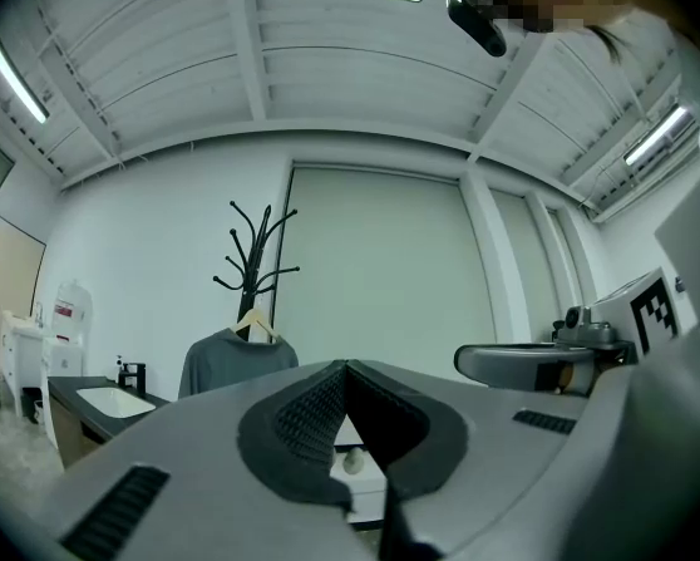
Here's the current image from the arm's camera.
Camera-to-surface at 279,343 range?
2.3 feet, roughly.
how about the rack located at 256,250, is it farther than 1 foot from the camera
yep
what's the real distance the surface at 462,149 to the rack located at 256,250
approx 6.5 feet
